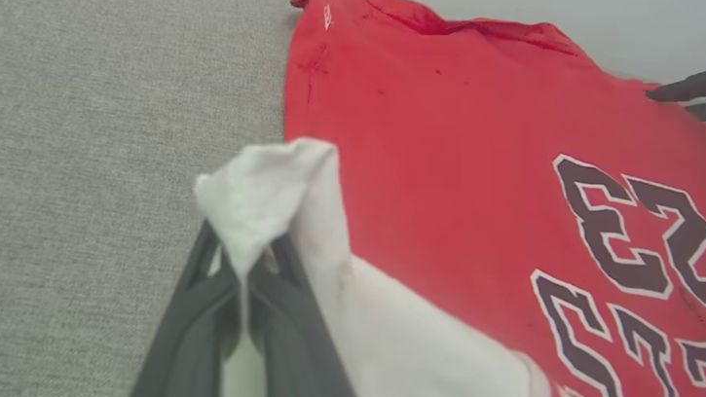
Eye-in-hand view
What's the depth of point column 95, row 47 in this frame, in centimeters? approx. 22.6cm
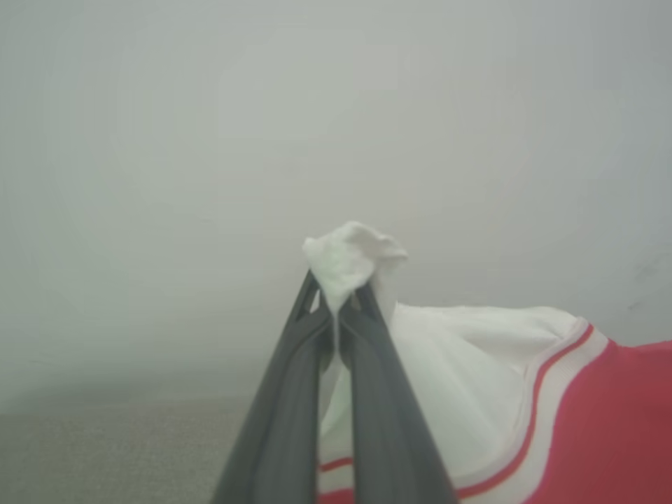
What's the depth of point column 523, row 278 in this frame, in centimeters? approx. 58.3cm
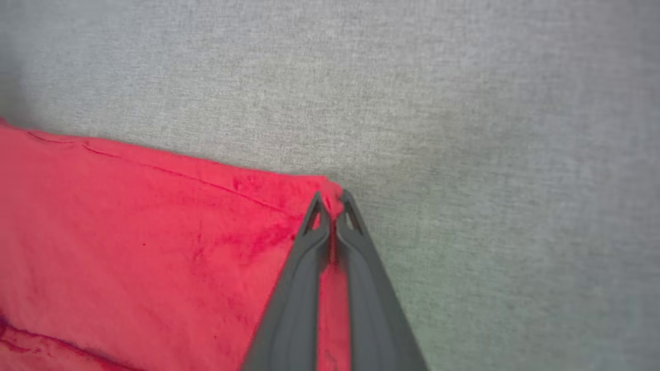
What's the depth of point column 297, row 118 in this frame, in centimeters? approx. 13.7cm
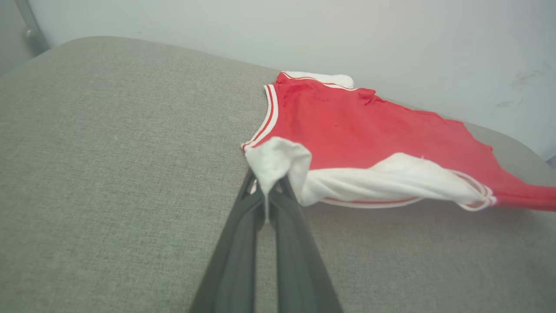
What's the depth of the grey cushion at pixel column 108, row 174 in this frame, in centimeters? approx. 18.7cm
